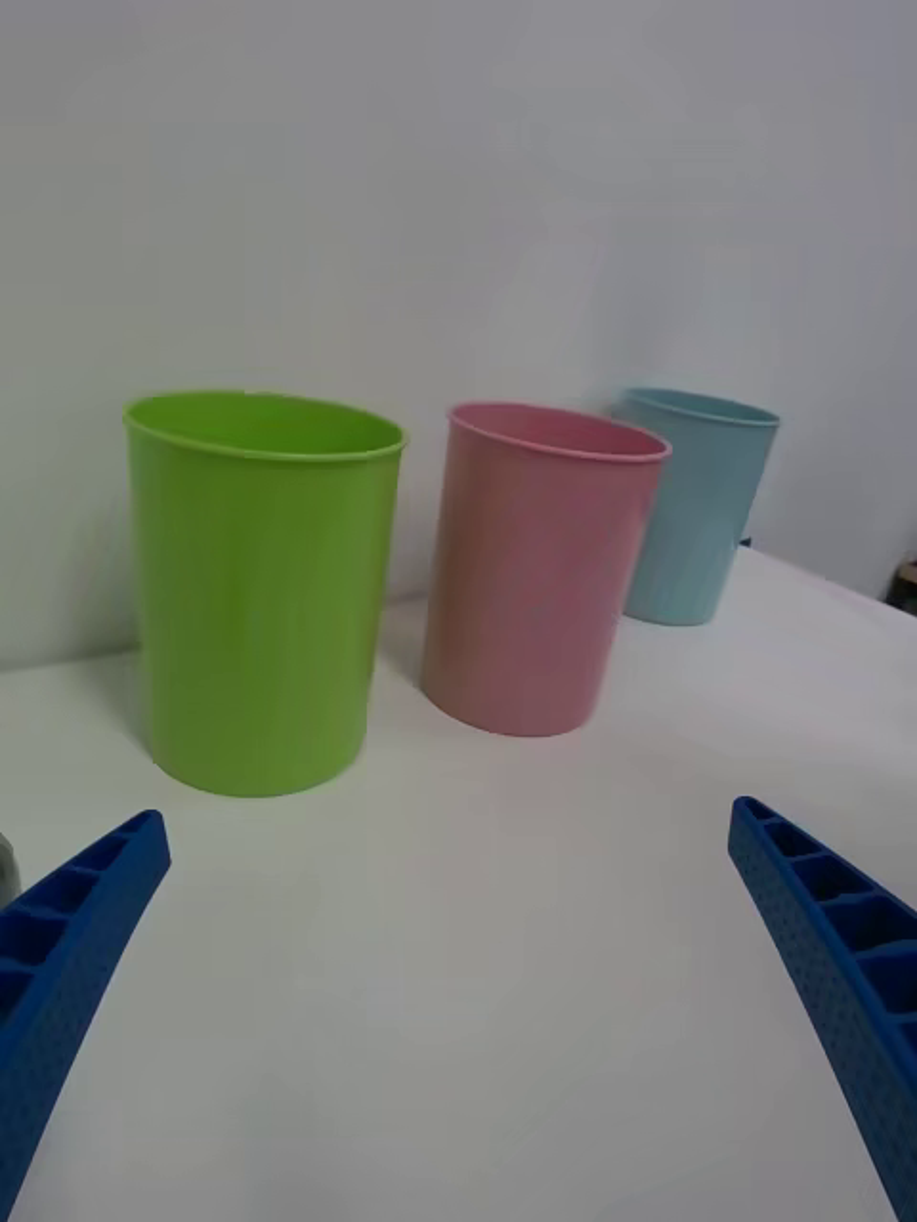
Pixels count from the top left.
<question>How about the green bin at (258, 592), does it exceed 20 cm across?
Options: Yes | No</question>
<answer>No</answer>
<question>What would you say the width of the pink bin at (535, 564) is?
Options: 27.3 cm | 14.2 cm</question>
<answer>14.2 cm</answer>
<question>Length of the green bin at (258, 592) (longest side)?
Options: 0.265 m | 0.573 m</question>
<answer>0.265 m</answer>
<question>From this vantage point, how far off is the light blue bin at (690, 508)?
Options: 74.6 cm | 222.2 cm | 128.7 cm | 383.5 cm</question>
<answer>74.6 cm</answer>
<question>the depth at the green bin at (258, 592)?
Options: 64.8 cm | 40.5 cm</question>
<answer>40.5 cm</answer>
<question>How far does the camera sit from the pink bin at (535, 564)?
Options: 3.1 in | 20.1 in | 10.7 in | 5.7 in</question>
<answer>20.1 in</answer>
